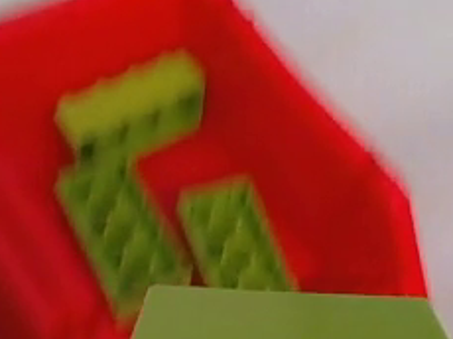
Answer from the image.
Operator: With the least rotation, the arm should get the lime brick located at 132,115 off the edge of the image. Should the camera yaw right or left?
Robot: right
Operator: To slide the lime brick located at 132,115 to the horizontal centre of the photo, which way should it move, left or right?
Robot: right
